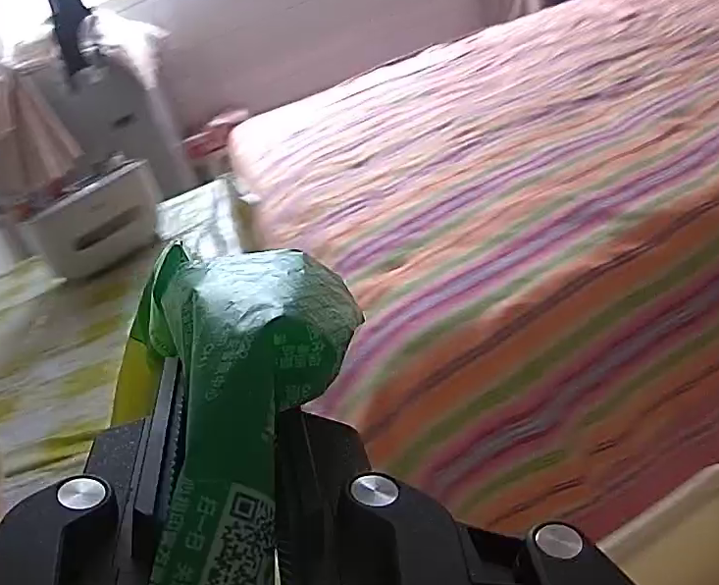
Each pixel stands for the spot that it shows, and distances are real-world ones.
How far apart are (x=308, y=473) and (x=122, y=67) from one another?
2.202 m

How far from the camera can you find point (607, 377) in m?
0.408

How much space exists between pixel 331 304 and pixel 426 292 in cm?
36.0

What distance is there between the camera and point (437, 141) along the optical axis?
30.94 inches

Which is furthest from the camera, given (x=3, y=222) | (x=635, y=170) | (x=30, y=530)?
(x=3, y=222)

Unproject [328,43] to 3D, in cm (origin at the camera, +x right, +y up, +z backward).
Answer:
(-11.6, 116.7, -268.7)

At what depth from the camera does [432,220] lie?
568 millimetres

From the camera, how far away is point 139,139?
6.967 feet

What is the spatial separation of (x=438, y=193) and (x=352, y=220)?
100 millimetres

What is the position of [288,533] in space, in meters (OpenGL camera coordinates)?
(-0.008, -0.033, -0.078)

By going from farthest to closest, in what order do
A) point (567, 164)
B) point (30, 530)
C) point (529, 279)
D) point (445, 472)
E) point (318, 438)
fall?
point (567, 164), point (529, 279), point (445, 472), point (318, 438), point (30, 530)

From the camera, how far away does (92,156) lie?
2.073 meters

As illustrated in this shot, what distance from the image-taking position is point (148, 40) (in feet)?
7.217

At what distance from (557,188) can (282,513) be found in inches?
19.55

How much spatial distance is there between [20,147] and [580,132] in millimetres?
1728

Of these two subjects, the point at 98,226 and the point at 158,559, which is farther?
the point at 98,226

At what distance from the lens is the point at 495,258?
465 mm

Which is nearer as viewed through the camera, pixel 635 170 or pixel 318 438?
pixel 318 438

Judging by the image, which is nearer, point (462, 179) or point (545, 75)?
point (462, 179)

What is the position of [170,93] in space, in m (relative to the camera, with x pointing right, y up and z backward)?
(-0.854, 0.916, -2.574)

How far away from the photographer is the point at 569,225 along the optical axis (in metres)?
0.463

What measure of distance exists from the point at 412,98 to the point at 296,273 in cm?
105.7

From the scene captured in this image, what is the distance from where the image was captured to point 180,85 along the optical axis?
257.7cm
